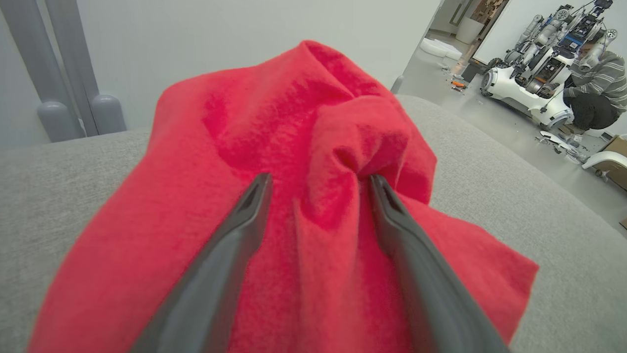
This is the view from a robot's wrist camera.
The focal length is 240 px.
In this image, the depth of point [431, 62] is roughly 2.47 m.
Checking point [484, 97] against point [114, 46], the one with less depth is point [114, 46].
Point [443, 101] and point [228, 16] differ in depth, and the closer of them is point [228, 16].
